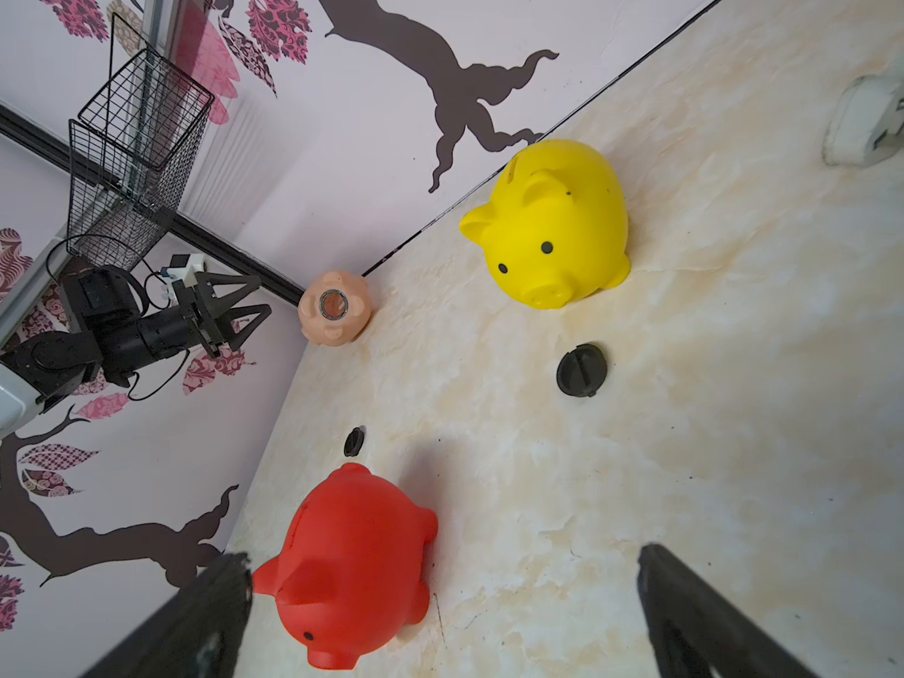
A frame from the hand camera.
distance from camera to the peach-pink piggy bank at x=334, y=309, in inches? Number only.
25.2
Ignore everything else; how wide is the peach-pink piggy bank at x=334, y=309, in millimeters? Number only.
113
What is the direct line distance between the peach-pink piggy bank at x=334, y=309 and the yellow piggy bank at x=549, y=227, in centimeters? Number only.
45.3
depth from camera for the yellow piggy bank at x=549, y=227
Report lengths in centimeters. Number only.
25.4
